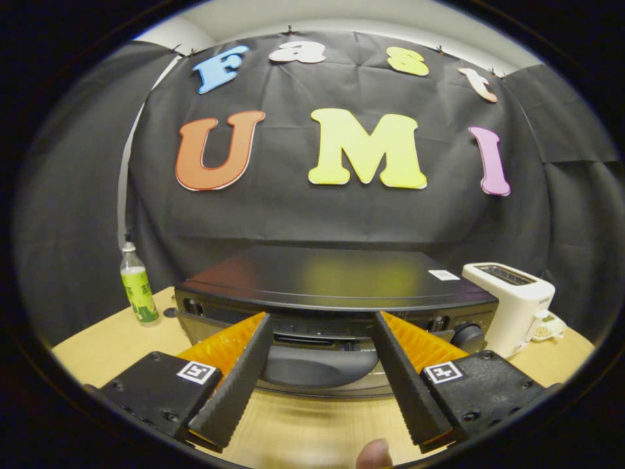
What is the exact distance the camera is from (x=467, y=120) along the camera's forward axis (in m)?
0.530

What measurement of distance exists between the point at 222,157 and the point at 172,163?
7.83 inches

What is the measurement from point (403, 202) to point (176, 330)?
66.0 centimetres

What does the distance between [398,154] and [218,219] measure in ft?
1.841

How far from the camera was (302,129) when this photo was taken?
0.569m

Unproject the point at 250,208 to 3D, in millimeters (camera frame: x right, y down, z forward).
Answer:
(-167, -82, 554)

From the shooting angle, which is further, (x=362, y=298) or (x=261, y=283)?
(x=261, y=283)

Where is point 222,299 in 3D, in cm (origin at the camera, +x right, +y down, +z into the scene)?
(-7.8, 6.3, 16.5)

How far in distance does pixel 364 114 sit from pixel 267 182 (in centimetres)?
40.4

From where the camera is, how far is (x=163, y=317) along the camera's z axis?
367mm

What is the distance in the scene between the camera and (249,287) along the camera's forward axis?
0.187m

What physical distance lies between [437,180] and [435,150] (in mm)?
126

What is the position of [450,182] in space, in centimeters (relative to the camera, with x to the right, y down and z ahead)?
(41.4, -18.6, 53.0)

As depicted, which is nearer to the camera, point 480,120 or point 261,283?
point 261,283

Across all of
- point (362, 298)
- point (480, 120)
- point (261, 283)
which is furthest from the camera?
point (480, 120)

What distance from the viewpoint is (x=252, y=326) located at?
0.126 meters

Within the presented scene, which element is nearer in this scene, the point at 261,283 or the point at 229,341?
the point at 229,341

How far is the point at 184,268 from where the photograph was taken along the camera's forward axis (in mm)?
562

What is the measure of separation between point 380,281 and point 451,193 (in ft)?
1.662

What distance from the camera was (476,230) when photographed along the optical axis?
0.527m

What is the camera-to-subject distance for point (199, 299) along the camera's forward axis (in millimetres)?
169

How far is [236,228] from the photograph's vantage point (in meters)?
0.551

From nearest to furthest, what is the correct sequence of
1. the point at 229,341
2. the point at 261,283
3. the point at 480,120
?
the point at 229,341 → the point at 261,283 → the point at 480,120
